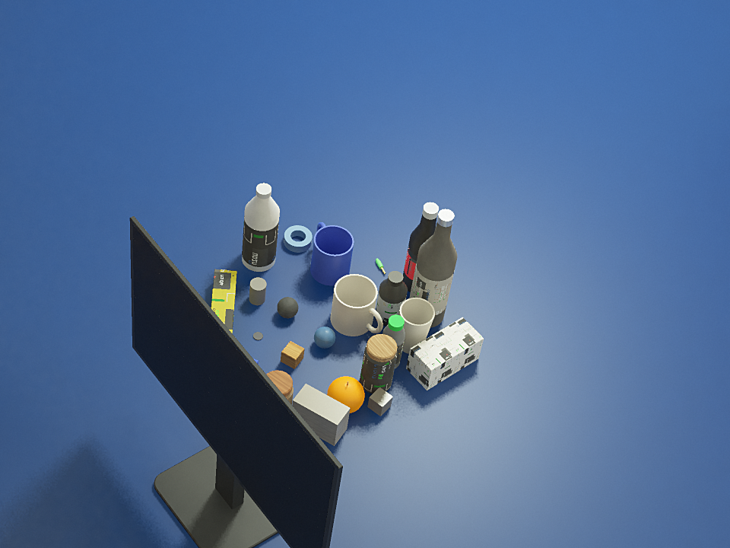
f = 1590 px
**Question:** Tell me: the block at (292, 355) or the monitor at (228, 420), which is nearer the camera?
**Answer:** Should be the monitor.

**Question:** Say the depth of the cube at (379, 401).
**Answer:** Somewhere near 3.04 meters.

**Question:** Based on this photo, what's the distance between the cube at (379, 401) and the block at (292, 355)?
**Answer:** Somewhere around 0.20 meters.

**Question:** In three-dimensional space, how far apart are the spot at (347, 319) and the monitor at (228, 420)?
**Answer:** 0.53 meters

**Question:** Estimate the true distance between the spot at (333, 310) and the cylinder at (257, 291).
**Answer:** About 0.16 meters apart.

**Question:** What's the depth of the cylinder at (257, 291) in this frame?
**Answer:** Its depth is about 3.16 meters.

**Question:** Depth of the spot at (542, 435) from the viewer?
**Answer:** The camera is 3.07 meters from the spot at (542, 435).

**Question:** Is the spot at (333, 310) in excess of 8 meters from the lens?
**Answer:** No

